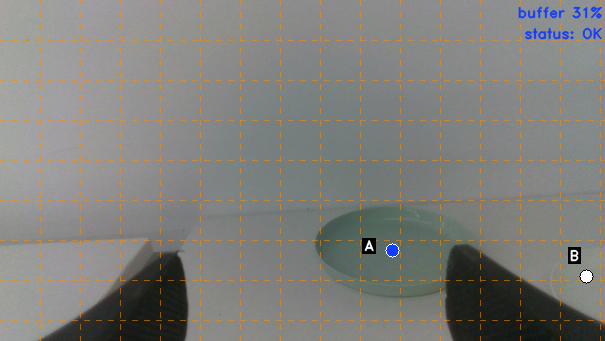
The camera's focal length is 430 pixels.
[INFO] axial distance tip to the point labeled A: 34.1 cm
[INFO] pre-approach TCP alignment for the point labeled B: right by 28.3 cm; down by 18.9 cm
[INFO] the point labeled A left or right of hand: right
